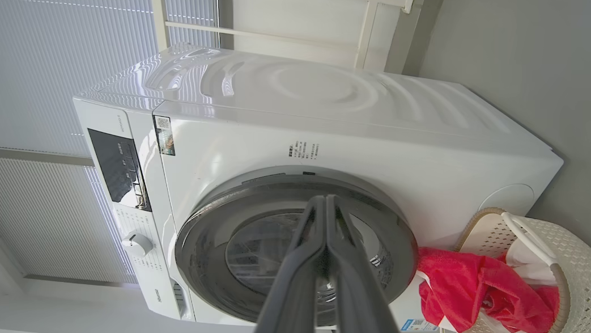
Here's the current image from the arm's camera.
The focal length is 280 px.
### Could you figure out which of pixel 499,215 and pixel 433,81 is farther away? Tell me briefly.
Probably pixel 433,81.

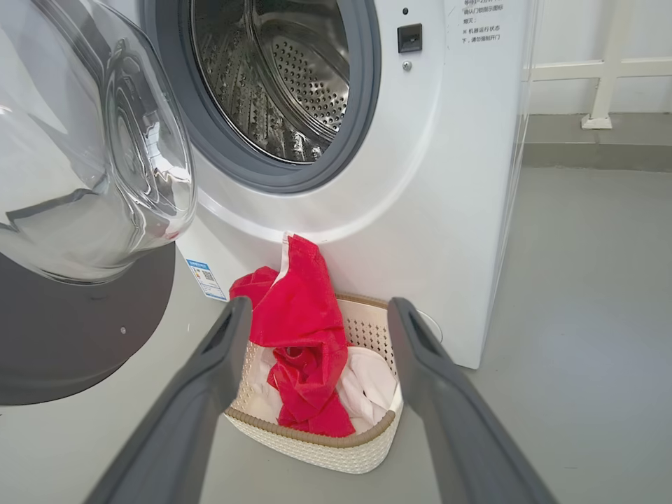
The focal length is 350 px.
### Could you figure out which of pixel 491,123 and pixel 439,325 is farther away? Tell me briefly.
Probably pixel 439,325.

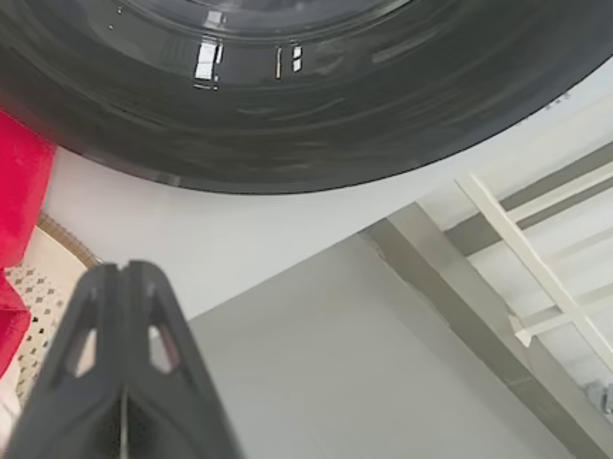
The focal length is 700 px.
### Could you figure out which of pixel 16,36 and pixel 84,227 is farther away? Tell me briefly.
Probably pixel 84,227.

